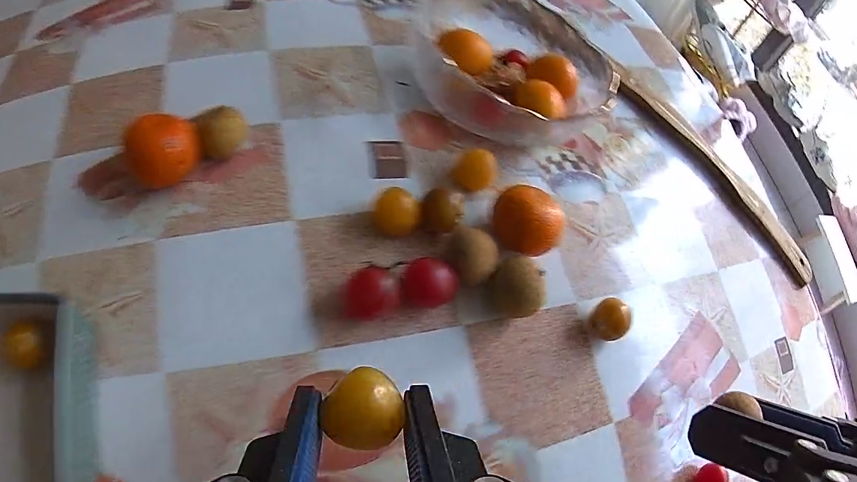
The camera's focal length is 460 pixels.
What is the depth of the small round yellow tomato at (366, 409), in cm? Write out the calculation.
Actual span ≈ 2.1 cm
Edge pixels: (338, 443), (391, 381)
Span in the image = √((391 - 338)² + (443 - 381)²) = 82 px
Depth = focal length · actual span / span in the image = 460 · 2.1 / 82 = 11.8 cm
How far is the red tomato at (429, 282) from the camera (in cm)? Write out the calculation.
Actual span ≈ 2.4 cm
Edge pixels: (401, 282), (458, 282)
Span in the image = 458 - 401 = 57 px
Depth = focal length · actual span / span in the image = 460 · 2.4 / 57 = 19.4 cm
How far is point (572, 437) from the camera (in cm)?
19.0
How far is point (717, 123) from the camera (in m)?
0.31
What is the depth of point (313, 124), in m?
0.24
